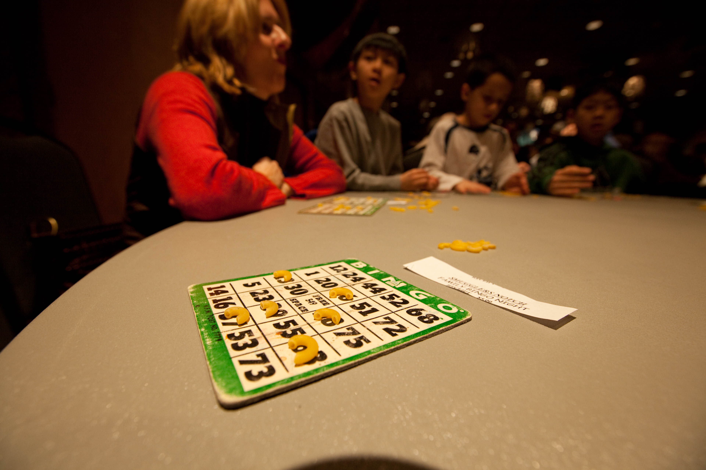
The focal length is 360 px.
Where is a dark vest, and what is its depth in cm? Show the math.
Position in the image: (235, 140)
Opposite edges: (126, 212), (293, 105)
Span in pixels = sqrt((293 - 126)^2 + (212 - 105)^2) = 198 px
True span ≈ 41.6 cm
Distance from the camera = focal length * true span / span in pixels = 360 * 41.6 / 198 = 75.6 cm
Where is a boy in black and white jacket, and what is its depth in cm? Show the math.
Position in the image: (477, 137)
Opposite edges: (467, 192), (490, 56)
Span in pixels = sqrt((490 - 467)^2 + (192 - 56)^2) = 138 px
True span ≈ 50.2 cm
Distance from the camera = focal length * true span / span in pixels = 360 * 50.2 / 138 = 131.0 cm
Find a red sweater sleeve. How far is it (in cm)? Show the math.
Position in the image: (197, 152)
Opposite edges: (152, 84), (239, 213)
Span in pixels = sqrt((239 - 152)^2 + (213 - 84)^2) = 156 px
True span ≈ 26.1 cm
Distance from the camera = focal length * true span / span in pixels = 360 * 26.1 / 156 = 60.2 cm
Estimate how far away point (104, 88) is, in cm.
116.6
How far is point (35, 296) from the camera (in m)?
0.549
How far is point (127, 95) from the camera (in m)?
1.189
